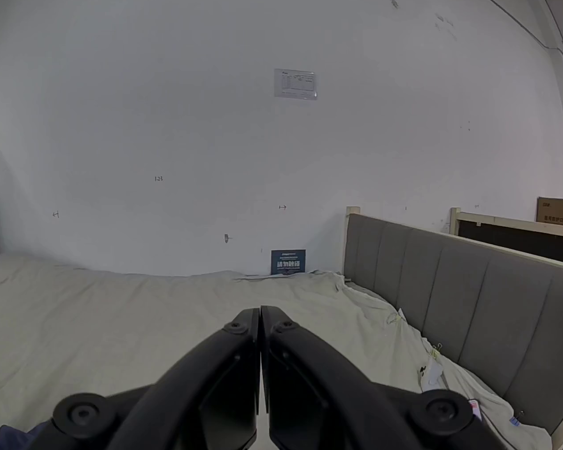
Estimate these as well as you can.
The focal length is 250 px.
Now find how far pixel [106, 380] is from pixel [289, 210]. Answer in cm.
Approximately 102.5cm.

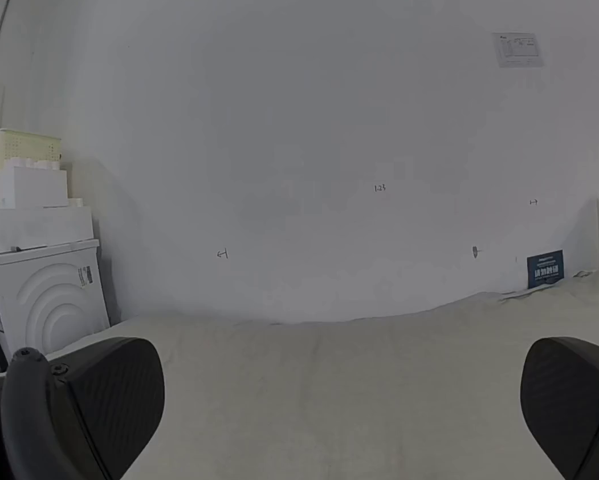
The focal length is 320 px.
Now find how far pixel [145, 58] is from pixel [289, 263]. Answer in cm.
Approximately 116.4cm.

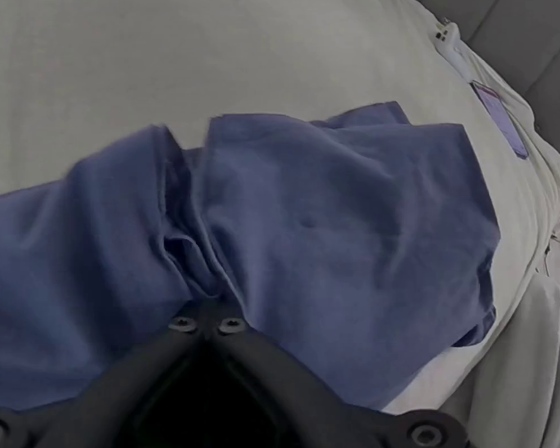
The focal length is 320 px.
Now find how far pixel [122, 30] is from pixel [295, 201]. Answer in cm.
Approximately 19.5cm.

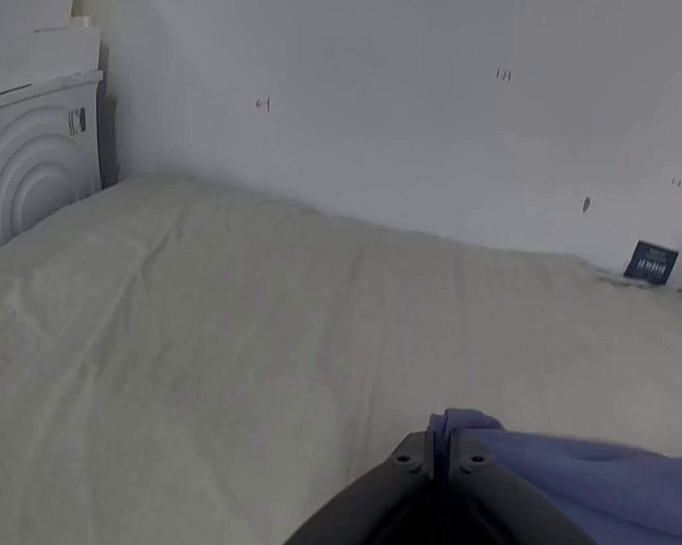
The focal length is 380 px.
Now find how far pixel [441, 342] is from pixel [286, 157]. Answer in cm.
Approximately 73.3cm.

